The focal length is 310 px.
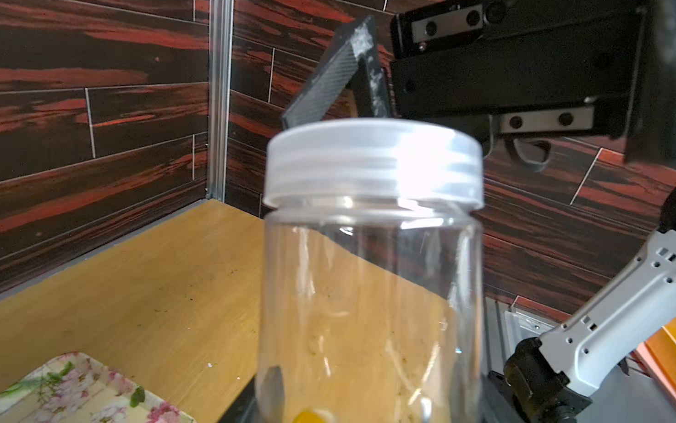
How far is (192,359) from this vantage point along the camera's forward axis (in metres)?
0.451

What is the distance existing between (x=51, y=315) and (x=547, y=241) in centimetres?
86.1

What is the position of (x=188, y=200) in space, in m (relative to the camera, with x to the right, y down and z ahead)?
(-0.362, -0.026, 0.785)

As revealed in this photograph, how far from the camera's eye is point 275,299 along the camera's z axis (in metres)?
0.070

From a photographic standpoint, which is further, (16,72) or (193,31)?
(193,31)

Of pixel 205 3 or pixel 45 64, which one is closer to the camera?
pixel 45 64

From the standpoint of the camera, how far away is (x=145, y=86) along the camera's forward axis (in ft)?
1.925

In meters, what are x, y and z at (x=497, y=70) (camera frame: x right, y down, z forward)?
(0.068, -0.056, 0.124)

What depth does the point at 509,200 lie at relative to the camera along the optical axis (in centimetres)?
61.9

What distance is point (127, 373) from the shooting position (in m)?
0.419

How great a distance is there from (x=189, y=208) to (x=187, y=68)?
0.291m

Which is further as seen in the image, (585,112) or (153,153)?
(153,153)

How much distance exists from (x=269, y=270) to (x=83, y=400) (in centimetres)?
45.8

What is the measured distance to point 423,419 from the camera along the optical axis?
0.063 m

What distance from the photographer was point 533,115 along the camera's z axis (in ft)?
0.406

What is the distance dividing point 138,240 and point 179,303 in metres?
0.188

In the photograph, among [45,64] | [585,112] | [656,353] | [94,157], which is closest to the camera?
[585,112]

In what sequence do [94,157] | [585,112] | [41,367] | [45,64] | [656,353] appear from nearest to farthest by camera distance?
[585,112], [41,367], [45,64], [94,157], [656,353]

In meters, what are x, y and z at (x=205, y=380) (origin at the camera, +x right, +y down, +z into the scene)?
(-0.176, 0.211, 0.430)

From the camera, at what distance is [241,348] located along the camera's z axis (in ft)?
1.574

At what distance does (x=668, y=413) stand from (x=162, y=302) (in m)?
0.910

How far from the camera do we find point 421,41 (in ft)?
0.468

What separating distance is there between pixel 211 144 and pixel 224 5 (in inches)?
11.46
